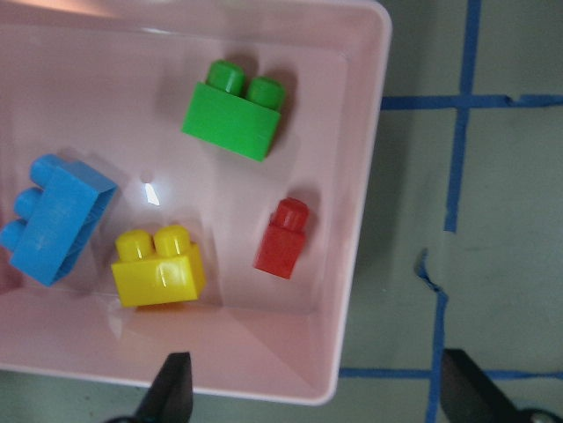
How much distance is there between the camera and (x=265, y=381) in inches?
10.78

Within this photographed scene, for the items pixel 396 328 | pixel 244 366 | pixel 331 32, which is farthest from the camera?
pixel 396 328

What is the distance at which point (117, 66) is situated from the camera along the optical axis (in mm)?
313

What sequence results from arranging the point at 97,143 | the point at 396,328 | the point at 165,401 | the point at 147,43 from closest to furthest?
the point at 165,401 < the point at 147,43 < the point at 97,143 < the point at 396,328

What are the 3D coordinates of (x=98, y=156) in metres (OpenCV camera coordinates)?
(-0.154, -0.043, 0.332)

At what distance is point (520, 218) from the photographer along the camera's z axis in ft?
1.08

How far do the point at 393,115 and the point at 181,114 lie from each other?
0.544 feet

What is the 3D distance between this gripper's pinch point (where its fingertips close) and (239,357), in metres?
0.15

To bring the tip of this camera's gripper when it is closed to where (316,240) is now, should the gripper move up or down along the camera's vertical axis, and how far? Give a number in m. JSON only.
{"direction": "up", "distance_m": 0.034}

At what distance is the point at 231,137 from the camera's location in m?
0.29

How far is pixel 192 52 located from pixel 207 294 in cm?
20.1

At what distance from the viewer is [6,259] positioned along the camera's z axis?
35.8cm

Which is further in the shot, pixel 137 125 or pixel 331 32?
pixel 137 125

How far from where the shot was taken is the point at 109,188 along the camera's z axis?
321 mm

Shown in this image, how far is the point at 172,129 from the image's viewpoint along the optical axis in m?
0.32

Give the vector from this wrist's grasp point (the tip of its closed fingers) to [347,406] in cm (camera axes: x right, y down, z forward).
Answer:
(4.6, 12.5, 22.0)

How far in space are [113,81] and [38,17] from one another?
6.5 centimetres

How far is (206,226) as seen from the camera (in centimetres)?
34.5

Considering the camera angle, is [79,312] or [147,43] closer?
[147,43]

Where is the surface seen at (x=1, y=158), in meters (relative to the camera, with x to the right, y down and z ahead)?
(-0.237, -0.042, 0.335)

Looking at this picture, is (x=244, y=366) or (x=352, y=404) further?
(x=352, y=404)

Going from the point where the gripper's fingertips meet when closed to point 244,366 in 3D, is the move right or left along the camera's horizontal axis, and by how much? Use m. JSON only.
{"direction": "left", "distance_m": 0.041}

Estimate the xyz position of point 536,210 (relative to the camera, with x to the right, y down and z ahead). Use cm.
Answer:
(20.1, 0.1, 32.8)

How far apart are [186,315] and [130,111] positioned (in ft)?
0.57

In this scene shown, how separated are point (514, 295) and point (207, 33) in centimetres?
32.7

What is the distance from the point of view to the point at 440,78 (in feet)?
1.01

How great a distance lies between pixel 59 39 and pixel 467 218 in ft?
1.15
